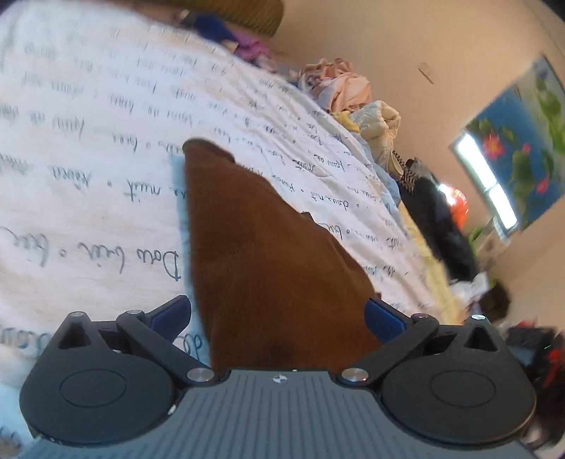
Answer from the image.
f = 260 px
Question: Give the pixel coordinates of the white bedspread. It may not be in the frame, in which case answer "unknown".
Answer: (88, 184)

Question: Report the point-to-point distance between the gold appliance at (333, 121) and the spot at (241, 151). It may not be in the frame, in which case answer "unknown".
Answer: unknown

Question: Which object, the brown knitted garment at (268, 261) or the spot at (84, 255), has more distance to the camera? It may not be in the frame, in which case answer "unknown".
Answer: The brown knitted garment at (268, 261) is the farther one.

